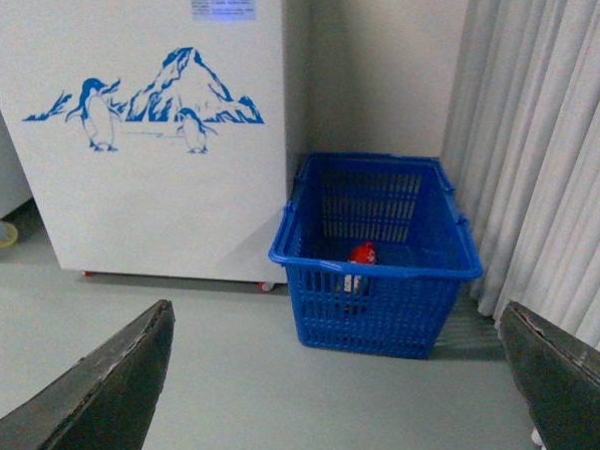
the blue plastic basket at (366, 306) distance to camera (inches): 28
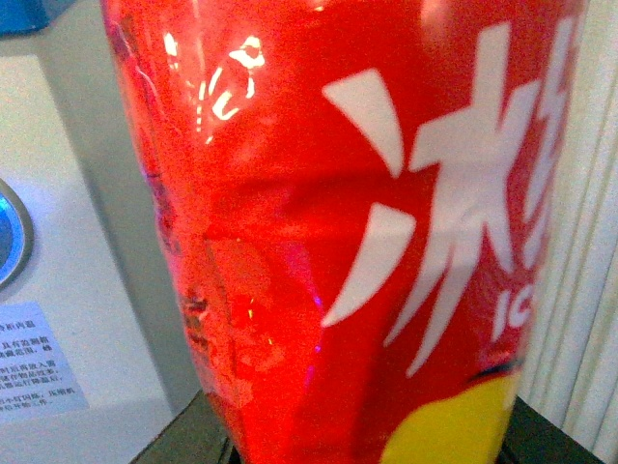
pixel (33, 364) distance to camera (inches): 8
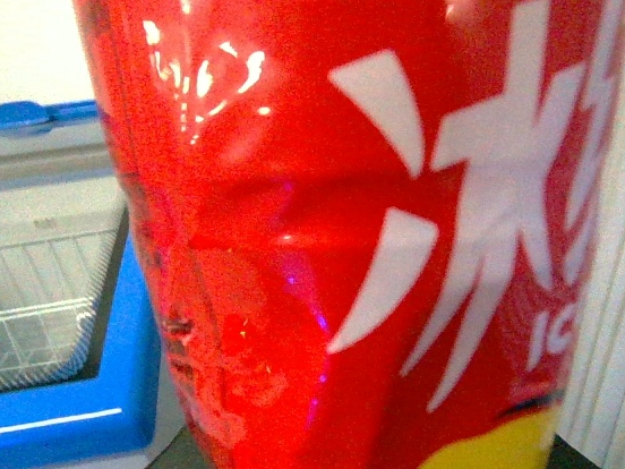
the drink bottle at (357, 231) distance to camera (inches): 2
